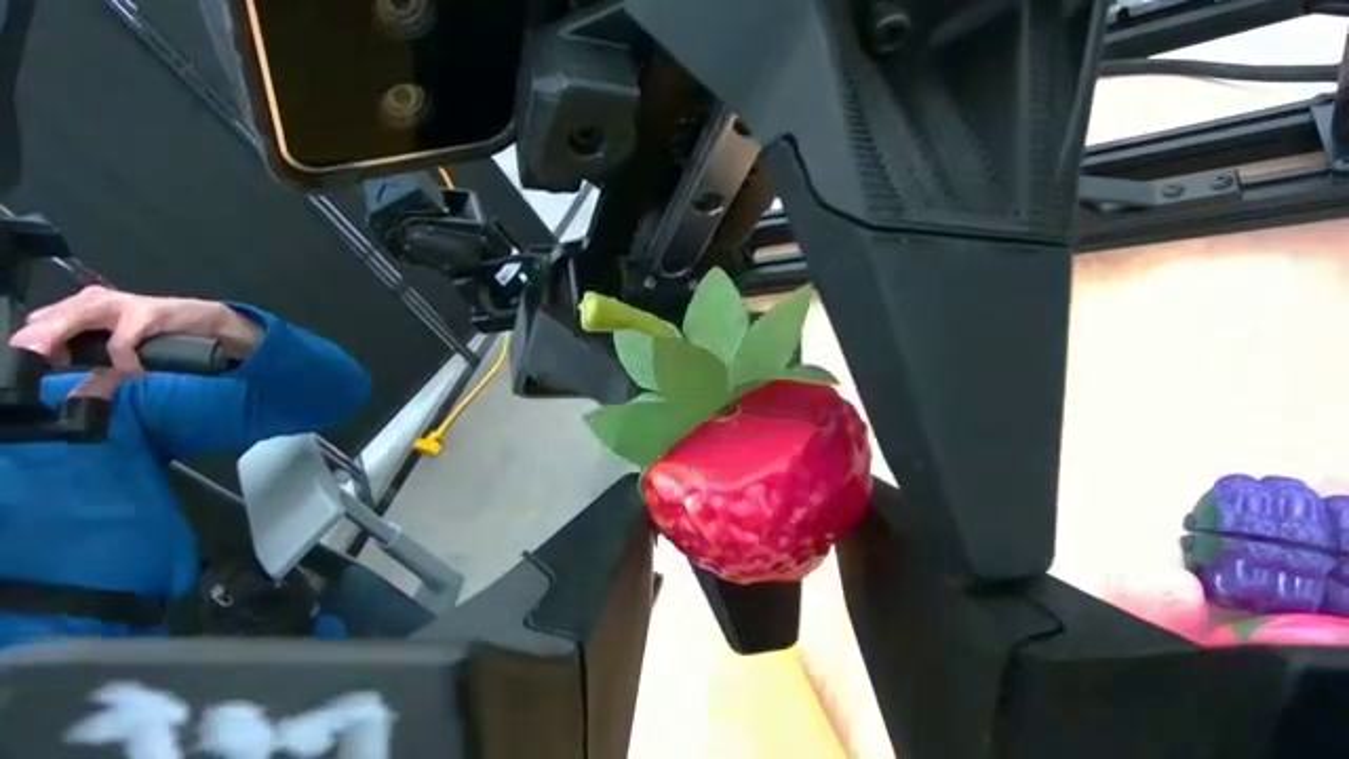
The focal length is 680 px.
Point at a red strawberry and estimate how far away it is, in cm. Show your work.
Location: (755, 488)
Edges: (691, 558), (846, 403)
Apparent span = √((846 - 691)² + (558 - 403)²) = 219 px
Physical span ≈ 2.9 cm
Depth = focal length · physical span / apparent span = 680 · 2.9 / 219 = 9.0 cm
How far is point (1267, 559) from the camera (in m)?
0.216
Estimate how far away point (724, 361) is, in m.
0.101
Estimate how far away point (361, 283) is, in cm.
213.6
